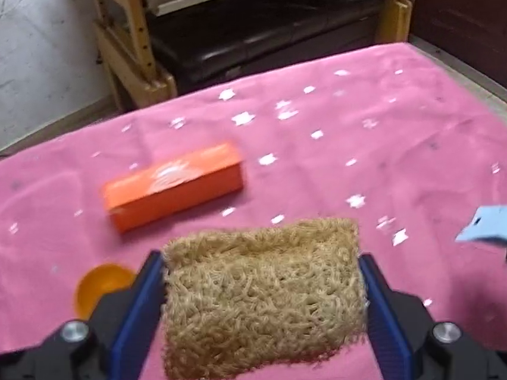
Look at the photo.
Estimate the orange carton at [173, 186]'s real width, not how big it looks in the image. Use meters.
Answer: 0.033 m, roughly.
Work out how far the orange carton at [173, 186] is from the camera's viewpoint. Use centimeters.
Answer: Looks like 22.3 cm.
